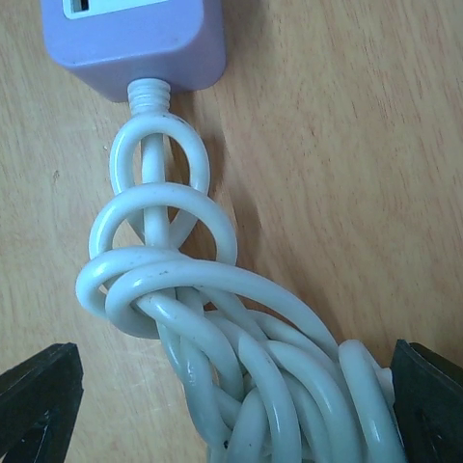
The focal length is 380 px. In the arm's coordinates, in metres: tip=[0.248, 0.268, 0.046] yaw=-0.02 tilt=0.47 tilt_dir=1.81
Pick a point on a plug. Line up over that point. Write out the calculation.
Plug: pixel (112, 42)
Where the gripper would land: (236, 359)
Error right in the image: about -0.036 m
Error up in the image: about 0.086 m
Image right, in the arm's axes = (cos(yaw), sin(yaw)) = (cos(-0.02), sin(-0.02)) = (1.000, -0.020)
Image up, in the arm's axes = (-sin(yaw), cos(yaw)) = (0.020, 1.000)
Move = error right * image right + error up * image up = -0.036 * (1.000, -0.020) + 0.086 * (0.020, 1.000) = (-0.034, 0.087) m
Target = tip + move = (0.248, 0.268) + (-0.034, 0.087) = (0.214, 0.355) m
Length of the move = sqrt((-0.034)^2 + 0.087^2) = 0.093 m
Lined up before the move (within 0.02 m)? 0.093 >= 0.02, so no
